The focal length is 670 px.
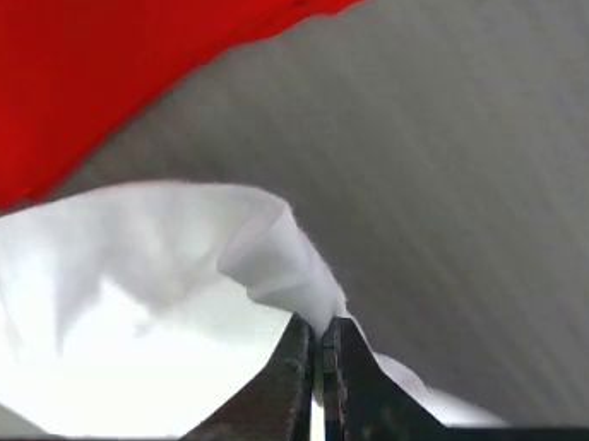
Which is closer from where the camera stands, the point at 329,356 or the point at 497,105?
the point at 329,356

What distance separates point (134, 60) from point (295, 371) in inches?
8.17

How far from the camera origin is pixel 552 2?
384 millimetres

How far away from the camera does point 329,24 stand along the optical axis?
34.4 cm

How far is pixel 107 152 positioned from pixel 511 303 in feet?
0.852

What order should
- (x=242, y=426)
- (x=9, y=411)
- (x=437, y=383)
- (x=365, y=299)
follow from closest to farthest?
(x=242, y=426)
(x=9, y=411)
(x=365, y=299)
(x=437, y=383)

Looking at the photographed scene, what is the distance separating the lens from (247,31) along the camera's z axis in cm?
30.4

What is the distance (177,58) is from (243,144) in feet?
0.220

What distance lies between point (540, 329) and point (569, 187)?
3.75 inches

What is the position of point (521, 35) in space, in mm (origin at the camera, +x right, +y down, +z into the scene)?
(130, -107, 382)

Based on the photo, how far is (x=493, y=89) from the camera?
1.257ft

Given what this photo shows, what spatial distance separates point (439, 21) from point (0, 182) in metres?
0.233

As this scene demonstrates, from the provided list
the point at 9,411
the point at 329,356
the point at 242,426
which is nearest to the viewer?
the point at 242,426

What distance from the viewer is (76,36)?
10.74 inches

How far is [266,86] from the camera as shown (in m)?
0.341

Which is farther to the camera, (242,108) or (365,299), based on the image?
(365,299)

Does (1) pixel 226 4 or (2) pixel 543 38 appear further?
(2) pixel 543 38

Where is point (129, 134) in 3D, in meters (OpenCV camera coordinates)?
(-0.078, -0.040, 0.324)

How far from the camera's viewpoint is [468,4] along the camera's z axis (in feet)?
1.204

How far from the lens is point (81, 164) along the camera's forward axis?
0.320 m

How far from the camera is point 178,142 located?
0.333 metres

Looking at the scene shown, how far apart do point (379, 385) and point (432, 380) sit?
331mm

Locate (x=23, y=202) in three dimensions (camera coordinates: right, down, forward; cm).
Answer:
(-11.7, -0.8, 29.9)
